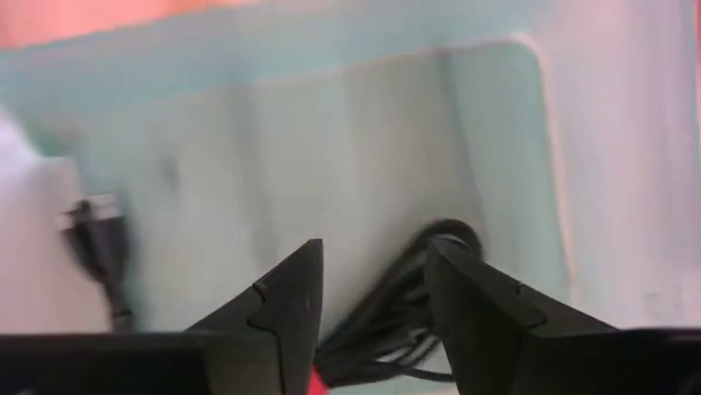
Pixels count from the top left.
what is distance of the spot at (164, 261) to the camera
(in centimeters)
19 centimeters.
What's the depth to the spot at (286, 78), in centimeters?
18 centimeters.
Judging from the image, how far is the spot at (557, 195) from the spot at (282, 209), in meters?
0.13 meters.
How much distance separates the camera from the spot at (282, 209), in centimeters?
18 centimeters.
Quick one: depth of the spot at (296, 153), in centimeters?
18 centimeters.
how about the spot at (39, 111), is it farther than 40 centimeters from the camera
No.
